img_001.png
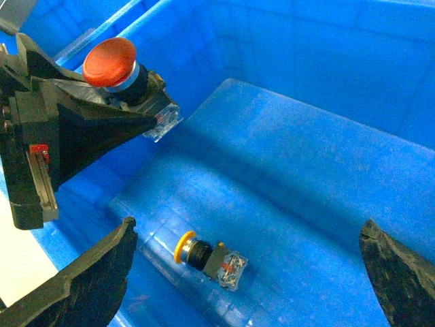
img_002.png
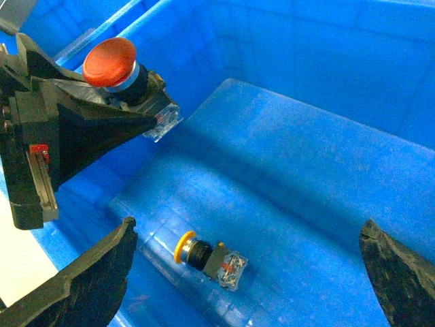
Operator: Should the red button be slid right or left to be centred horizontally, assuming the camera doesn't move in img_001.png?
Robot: Right
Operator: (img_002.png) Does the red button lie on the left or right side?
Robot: Left
